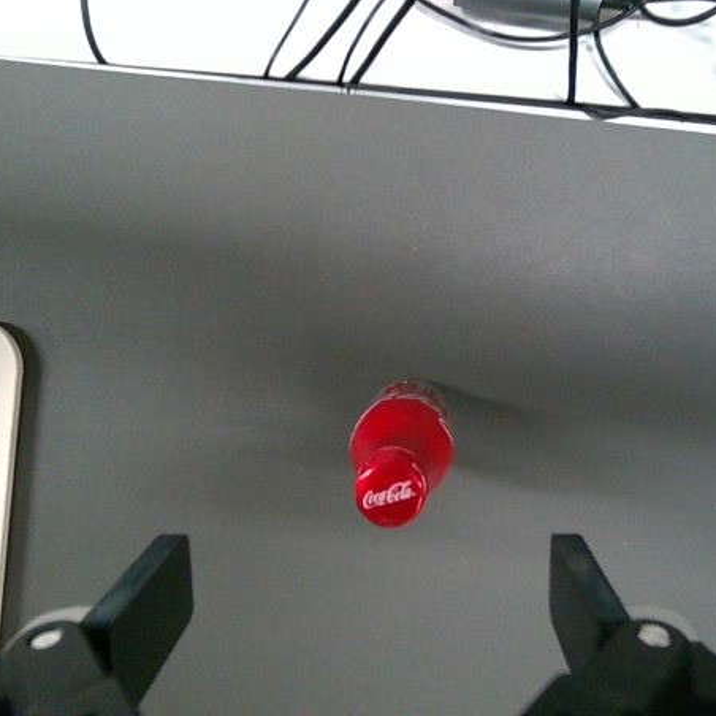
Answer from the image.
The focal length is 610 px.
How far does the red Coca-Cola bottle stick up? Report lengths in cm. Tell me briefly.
It's 18.2 centimetres tall.
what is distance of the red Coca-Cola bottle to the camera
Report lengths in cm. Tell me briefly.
Approximately 24.4 centimetres.
